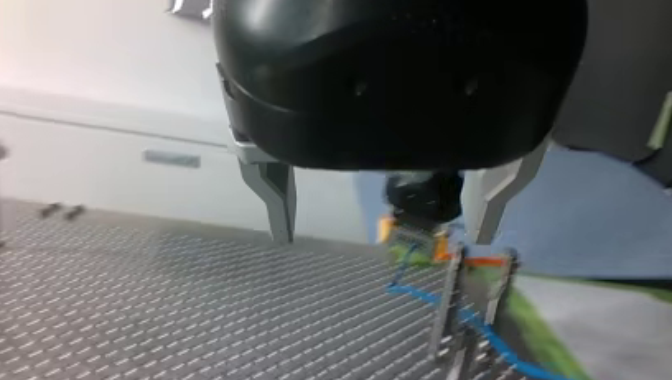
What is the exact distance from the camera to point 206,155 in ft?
3.649

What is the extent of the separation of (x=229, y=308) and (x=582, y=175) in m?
0.878

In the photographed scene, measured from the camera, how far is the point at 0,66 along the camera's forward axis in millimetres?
1264

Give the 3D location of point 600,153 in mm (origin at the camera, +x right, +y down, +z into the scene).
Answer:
(636, -87, 1201)

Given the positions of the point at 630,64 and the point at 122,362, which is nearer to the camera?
the point at 122,362

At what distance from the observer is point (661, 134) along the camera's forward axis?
3.573 feet

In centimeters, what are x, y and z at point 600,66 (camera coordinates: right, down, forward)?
(63.1, -29.4, 119.8)

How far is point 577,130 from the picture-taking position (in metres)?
1.259

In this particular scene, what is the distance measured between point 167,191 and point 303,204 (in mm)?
304

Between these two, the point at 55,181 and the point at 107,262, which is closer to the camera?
the point at 107,262

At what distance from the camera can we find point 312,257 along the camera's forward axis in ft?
2.084

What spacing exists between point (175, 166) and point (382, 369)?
82.5 centimetres

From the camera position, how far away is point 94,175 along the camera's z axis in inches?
43.42

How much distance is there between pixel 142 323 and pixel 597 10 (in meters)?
1.229

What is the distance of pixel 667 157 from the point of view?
106.9cm

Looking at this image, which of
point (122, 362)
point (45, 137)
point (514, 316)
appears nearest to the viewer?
point (122, 362)

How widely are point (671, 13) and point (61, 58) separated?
4.660 feet

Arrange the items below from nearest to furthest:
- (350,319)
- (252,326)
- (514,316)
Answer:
(252,326) < (350,319) < (514,316)

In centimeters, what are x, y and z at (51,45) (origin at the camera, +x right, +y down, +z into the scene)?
(-70.2, -35.8, 126.6)

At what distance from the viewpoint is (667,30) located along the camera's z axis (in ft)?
3.536

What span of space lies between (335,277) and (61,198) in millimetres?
801

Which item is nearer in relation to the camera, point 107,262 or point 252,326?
point 252,326

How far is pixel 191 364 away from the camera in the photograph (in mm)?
381
